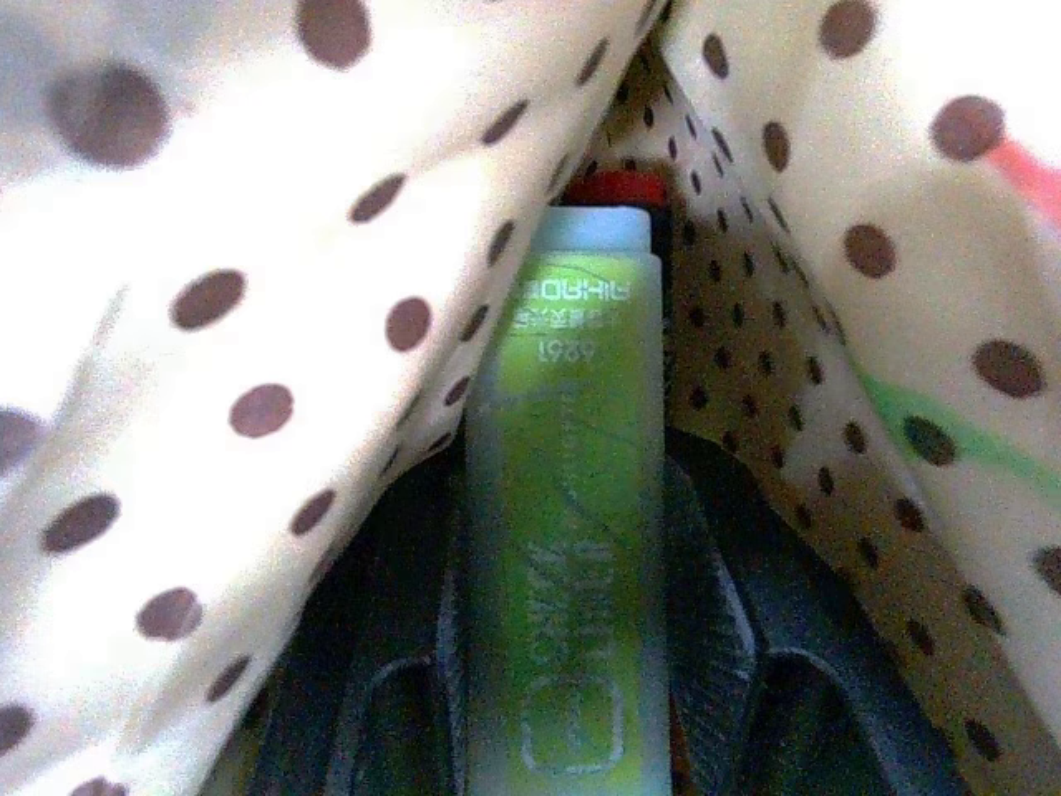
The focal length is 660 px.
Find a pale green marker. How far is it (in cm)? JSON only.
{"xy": [566, 410], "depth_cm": 8.0}
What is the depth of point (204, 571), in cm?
6.1
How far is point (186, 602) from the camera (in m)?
0.061
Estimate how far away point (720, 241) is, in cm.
10.8
